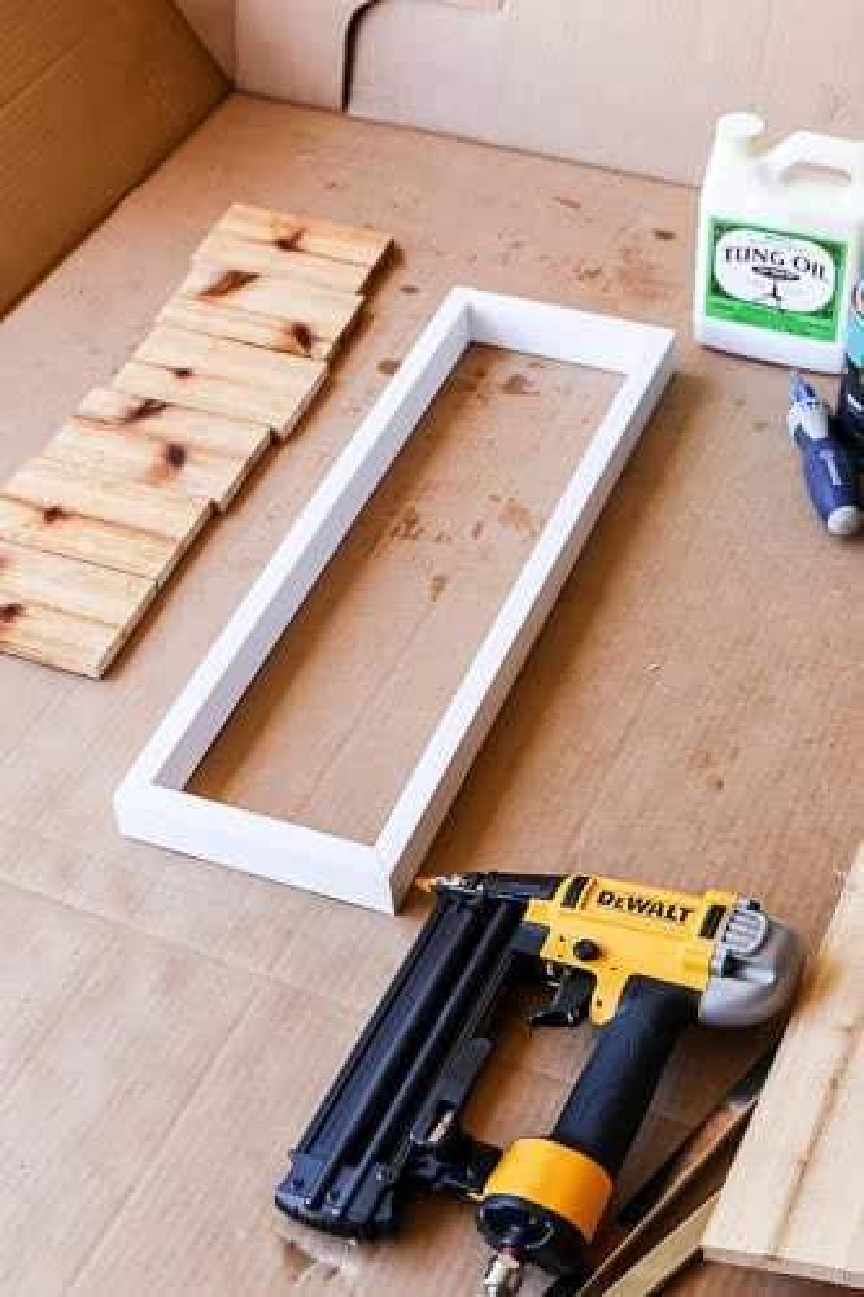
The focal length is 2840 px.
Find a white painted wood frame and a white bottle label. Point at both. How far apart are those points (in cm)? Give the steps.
White painted wood frame: at (307, 564), depth ≈ 190.2 cm
White bottle label: at (774, 278), depth ≈ 198.7 cm
Difference across the image ≈ 38.1 cm
Depth difference = 198.7 - 190.2 = 8.5 cm
Straight-line distance = √(difference across the image² + depth difference²) = √(38.1² + 8.5²) = 39.0 cm
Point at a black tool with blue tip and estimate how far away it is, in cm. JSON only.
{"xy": [823, 460], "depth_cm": 190.4}
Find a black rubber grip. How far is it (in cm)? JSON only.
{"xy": [624, 1072], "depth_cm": 155.9}
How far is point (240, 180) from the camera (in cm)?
226.8
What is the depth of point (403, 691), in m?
1.840
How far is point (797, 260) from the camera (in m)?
1.965
